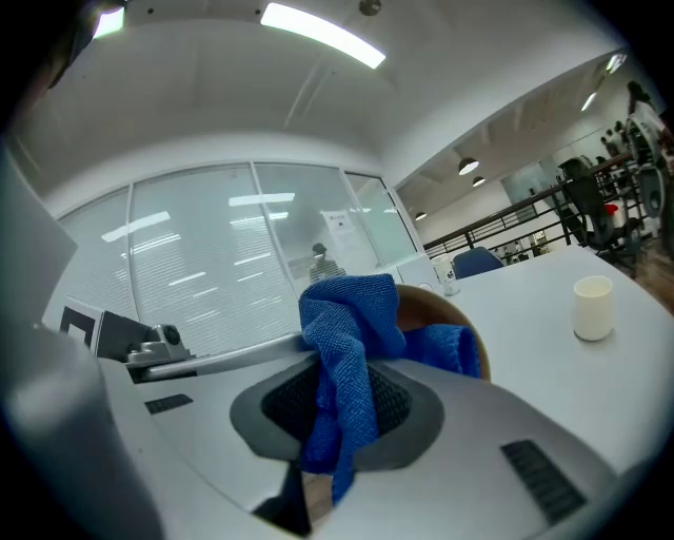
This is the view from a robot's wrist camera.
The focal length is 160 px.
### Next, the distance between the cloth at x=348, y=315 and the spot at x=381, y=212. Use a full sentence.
Going straight from the cloth at x=348, y=315 to the spot at x=381, y=212 covers 88.4 in.

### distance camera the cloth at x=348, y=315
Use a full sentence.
The camera is separated from the cloth at x=348, y=315 by 3.8 in.

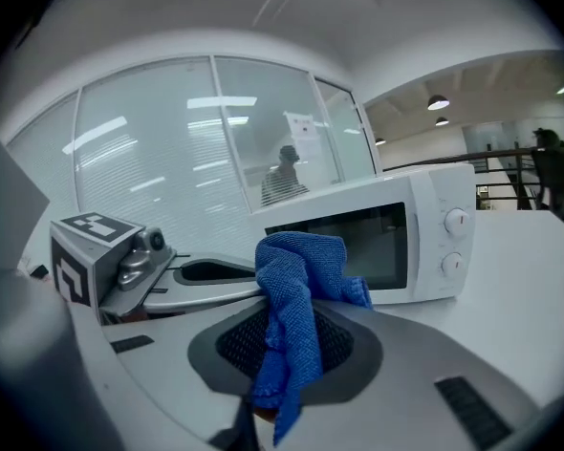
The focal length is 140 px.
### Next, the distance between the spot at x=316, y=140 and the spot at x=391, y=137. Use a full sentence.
Going straight from the spot at x=316, y=140 to the spot at x=391, y=137 covers 122.7 in.

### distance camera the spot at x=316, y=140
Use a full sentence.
The camera is separated from the spot at x=316, y=140 by 48.6 in.

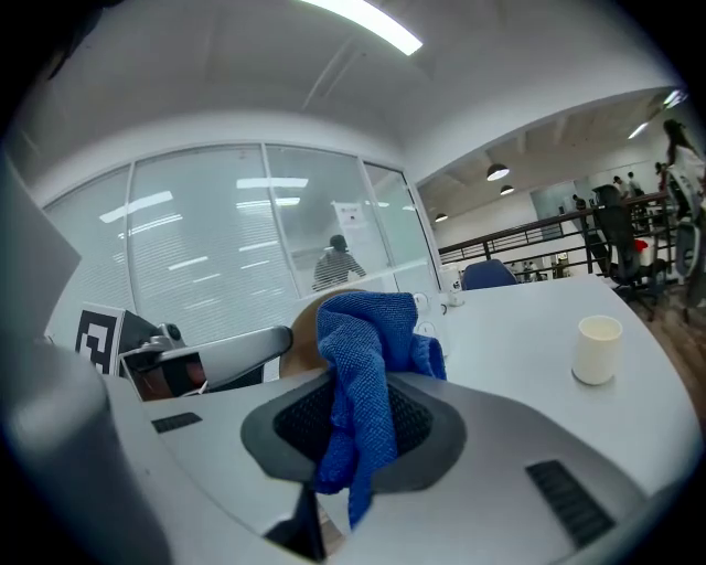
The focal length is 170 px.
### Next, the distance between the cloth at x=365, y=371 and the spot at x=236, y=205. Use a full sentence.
Going straight from the cloth at x=365, y=371 to the spot at x=236, y=205 covers 52.1 in.

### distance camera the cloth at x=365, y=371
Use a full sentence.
The camera is separated from the cloth at x=365, y=371 by 3.1 in.

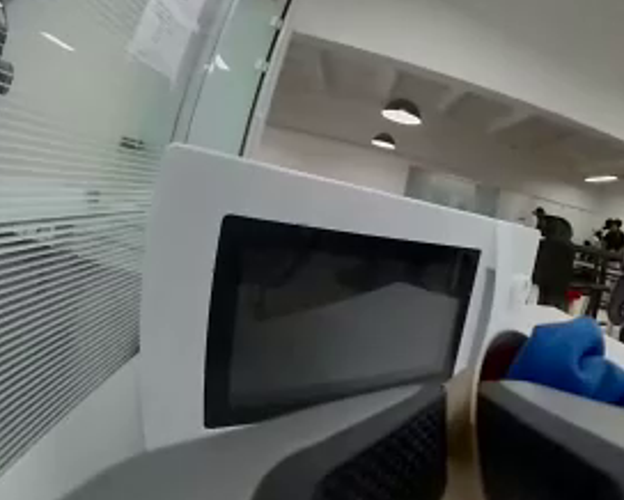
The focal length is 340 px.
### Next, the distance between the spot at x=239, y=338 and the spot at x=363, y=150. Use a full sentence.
Going straight from the spot at x=239, y=338 to the spot at x=363, y=150 covers 169.6 in.

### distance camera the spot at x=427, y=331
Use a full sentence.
The camera is separated from the spot at x=427, y=331 by 13.5 in.

